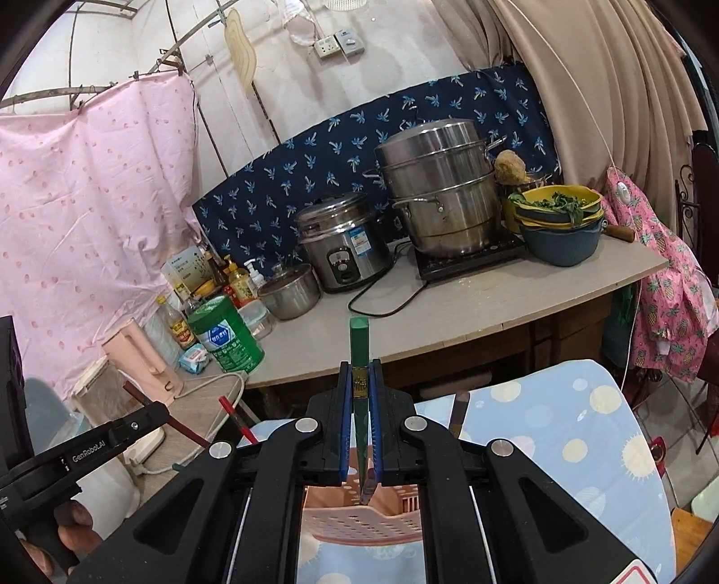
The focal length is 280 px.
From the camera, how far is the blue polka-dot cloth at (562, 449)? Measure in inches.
9.5
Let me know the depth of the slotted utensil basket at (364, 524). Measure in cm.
19.9
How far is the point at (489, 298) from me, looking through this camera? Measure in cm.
53.7
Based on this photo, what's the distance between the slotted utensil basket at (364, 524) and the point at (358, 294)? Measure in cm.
61.8
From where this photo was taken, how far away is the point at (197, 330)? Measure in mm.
564
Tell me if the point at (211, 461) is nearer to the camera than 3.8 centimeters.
No.
